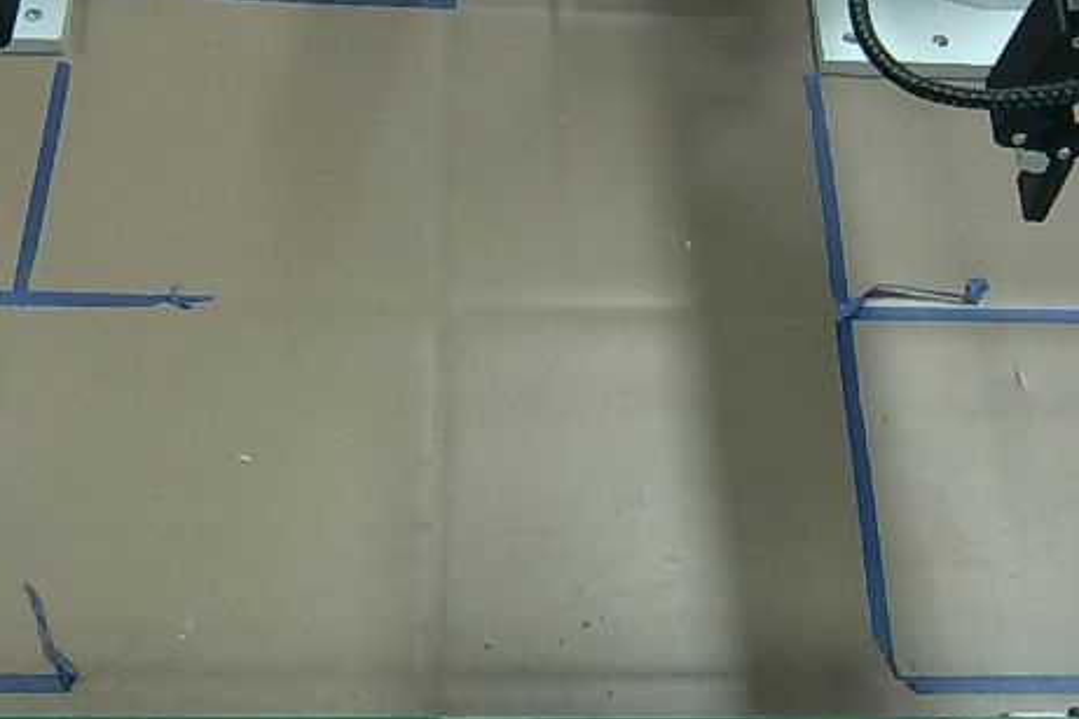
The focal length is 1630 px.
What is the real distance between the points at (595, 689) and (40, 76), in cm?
54.4
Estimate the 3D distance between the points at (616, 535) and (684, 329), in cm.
14.8
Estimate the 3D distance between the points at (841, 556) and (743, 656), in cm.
8.4
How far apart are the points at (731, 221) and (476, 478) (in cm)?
24.4
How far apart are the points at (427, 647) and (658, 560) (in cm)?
13.7
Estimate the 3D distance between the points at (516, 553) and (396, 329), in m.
0.16
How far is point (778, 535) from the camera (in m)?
0.91
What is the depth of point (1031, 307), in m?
0.99
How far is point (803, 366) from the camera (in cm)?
96.4
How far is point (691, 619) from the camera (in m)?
0.88
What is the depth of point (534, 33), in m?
1.09
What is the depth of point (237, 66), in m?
1.05
